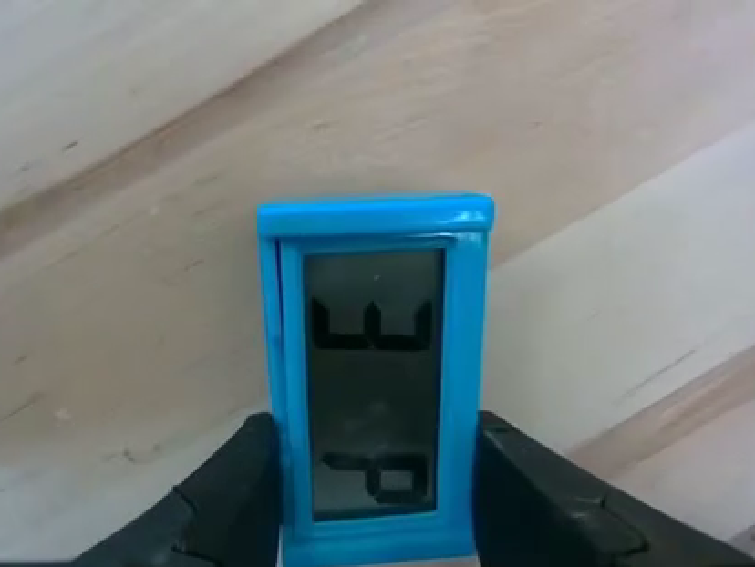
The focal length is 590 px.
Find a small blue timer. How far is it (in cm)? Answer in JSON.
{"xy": [371, 261], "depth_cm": 9.1}
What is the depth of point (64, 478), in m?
0.107
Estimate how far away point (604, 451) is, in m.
0.125
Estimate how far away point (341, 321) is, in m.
0.093
